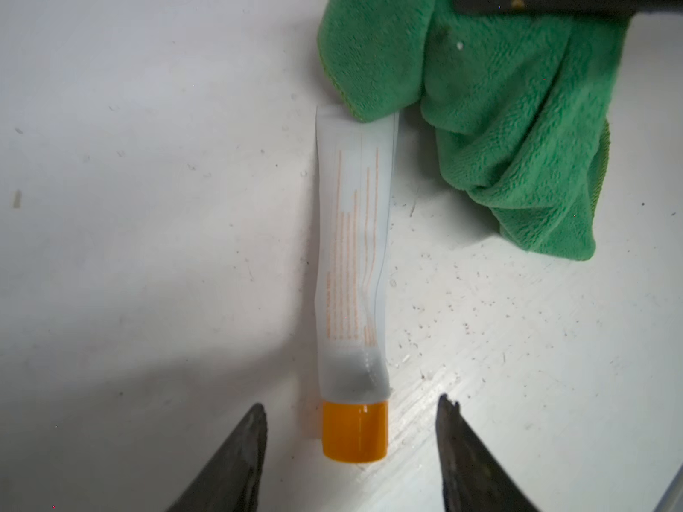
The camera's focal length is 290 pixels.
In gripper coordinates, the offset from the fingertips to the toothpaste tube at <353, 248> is 0 cm to the right, 3 cm up and 6 cm forward.
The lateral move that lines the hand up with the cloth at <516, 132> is 7 cm to the right.
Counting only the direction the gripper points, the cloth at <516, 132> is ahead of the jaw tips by 6 cm.
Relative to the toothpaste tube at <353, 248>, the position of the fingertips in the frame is lower.
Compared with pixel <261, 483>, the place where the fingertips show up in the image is higher.
